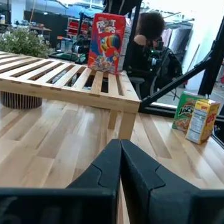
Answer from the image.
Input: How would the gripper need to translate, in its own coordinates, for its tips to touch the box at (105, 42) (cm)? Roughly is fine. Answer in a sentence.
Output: Relative to the jaws and in their own frame, the box at (105, 42) is 1cm to the left, 5cm up and 35cm forward.
